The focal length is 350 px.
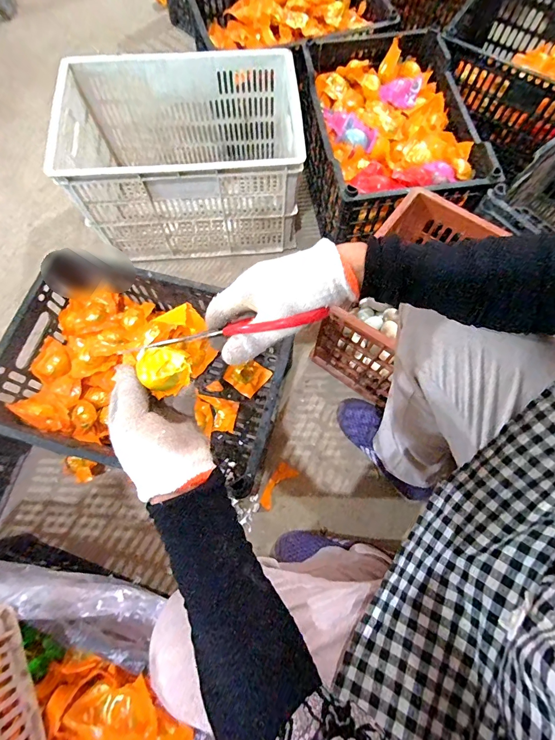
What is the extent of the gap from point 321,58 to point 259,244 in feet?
1.374

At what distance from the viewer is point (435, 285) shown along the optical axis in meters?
0.301

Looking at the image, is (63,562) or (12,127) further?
(12,127)

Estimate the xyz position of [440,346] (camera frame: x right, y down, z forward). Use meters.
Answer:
(0.161, -0.023, 0.349)

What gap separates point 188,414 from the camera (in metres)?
0.356

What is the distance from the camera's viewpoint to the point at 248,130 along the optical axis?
87.7 cm

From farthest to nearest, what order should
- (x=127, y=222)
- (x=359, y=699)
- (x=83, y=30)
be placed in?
1. (x=83, y=30)
2. (x=127, y=222)
3. (x=359, y=699)

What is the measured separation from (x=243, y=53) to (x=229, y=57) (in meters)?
0.032

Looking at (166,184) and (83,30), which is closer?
(166,184)

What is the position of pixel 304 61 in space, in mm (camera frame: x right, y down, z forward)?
(58, -664, 760)

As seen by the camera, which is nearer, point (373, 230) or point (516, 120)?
point (373, 230)

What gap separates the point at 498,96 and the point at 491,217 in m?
0.388

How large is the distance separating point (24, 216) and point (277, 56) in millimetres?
727

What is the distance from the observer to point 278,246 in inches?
34.04

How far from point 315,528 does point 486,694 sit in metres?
0.399

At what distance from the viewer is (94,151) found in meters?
0.792

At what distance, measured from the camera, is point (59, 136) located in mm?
665

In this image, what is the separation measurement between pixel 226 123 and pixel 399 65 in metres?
0.405

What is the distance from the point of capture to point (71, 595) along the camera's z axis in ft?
1.504

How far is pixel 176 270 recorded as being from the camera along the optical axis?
33.78 inches

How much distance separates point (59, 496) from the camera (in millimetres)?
700

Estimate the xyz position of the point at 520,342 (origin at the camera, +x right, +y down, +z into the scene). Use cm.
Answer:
(22.8, -2.5, 33.2)

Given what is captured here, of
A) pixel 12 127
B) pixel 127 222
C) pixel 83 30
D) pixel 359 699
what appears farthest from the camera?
pixel 83 30
